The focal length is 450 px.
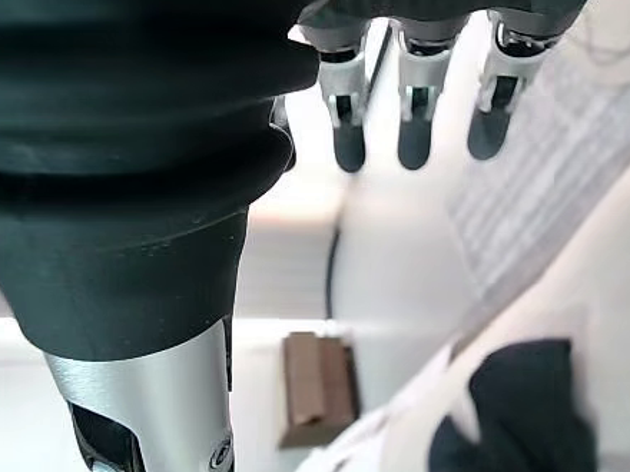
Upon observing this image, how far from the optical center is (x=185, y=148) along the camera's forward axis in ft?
0.170

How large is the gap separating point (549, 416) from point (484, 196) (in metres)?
0.928

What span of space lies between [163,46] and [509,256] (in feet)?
3.757

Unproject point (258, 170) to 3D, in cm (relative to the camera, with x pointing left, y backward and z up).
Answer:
(0.7, -6.0, 0.8)

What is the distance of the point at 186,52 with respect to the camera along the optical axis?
0.158 feet

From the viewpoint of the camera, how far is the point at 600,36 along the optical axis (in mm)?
872

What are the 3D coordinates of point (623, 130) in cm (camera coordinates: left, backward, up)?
(-56.8, -80.2, 19.4)

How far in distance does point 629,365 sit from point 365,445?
0.596 m

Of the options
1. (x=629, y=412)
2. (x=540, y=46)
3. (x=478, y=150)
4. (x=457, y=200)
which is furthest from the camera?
(x=457, y=200)

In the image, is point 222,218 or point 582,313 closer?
point 222,218

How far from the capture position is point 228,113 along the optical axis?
0.181 feet

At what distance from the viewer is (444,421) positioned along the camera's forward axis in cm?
50.2

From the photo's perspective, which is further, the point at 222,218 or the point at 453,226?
the point at 453,226

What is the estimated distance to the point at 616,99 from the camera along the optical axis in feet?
2.700

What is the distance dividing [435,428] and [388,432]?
221 millimetres

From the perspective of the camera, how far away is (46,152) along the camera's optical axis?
0.047 metres

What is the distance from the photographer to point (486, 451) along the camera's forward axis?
15.83 inches

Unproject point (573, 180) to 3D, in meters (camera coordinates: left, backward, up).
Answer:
(-0.538, -0.904, 0.115)

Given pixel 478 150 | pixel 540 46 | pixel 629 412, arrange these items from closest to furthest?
1. pixel 540 46
2. pixel 478 150
3. pixel 629 412

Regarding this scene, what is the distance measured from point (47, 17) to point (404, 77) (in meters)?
0.140

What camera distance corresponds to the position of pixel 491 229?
1152 mm

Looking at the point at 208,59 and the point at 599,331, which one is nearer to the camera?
the point at 208,59
